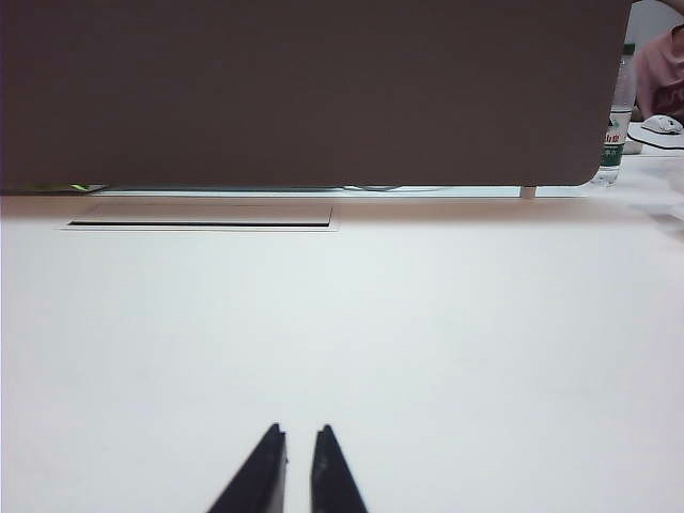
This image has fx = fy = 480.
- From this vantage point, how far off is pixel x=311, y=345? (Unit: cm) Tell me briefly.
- Somewhere near 41.8 centimetres.
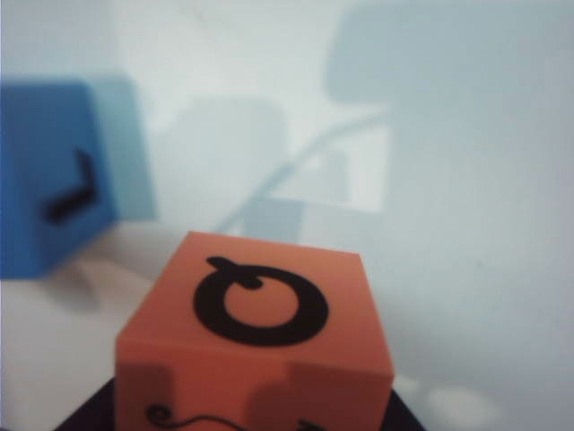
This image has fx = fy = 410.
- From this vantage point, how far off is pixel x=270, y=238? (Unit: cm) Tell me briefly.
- Somewhere near 15.7 centimetres.
